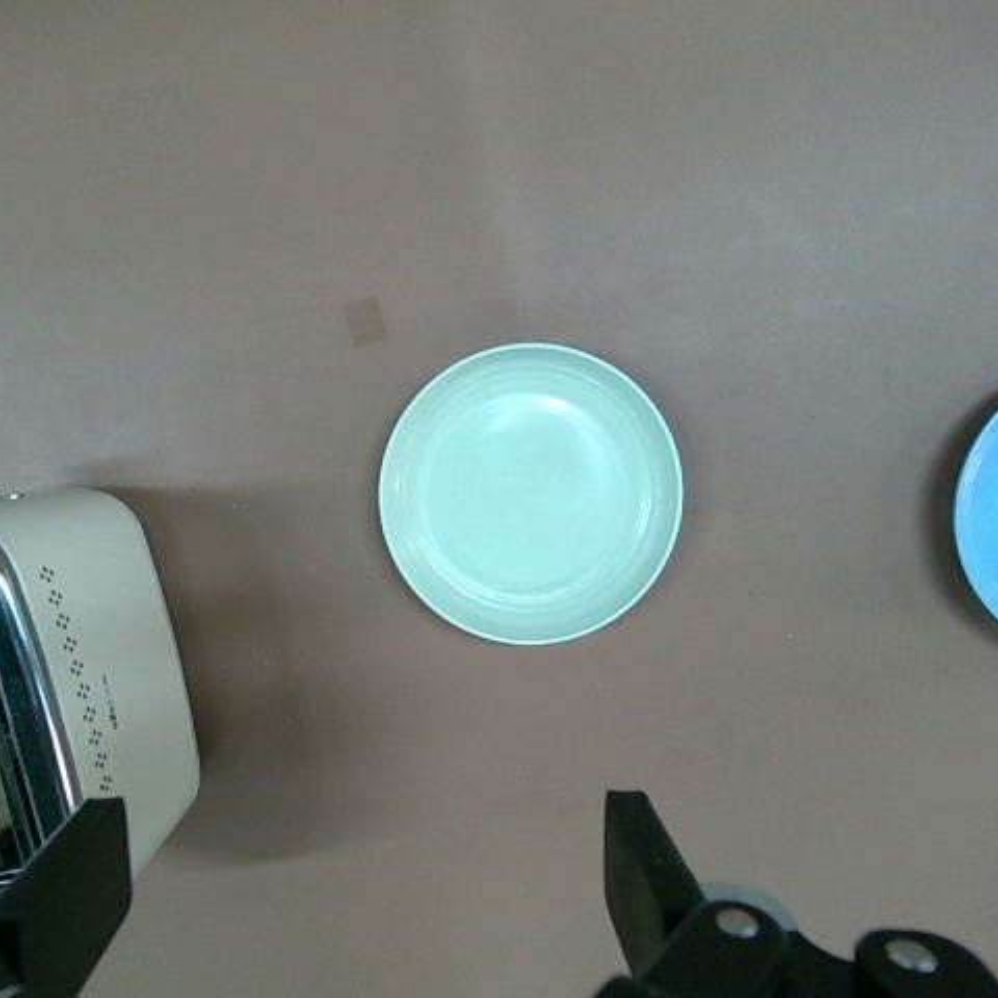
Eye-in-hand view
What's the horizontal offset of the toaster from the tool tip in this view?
0.191 m left

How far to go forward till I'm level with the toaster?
approx. 0.255 m

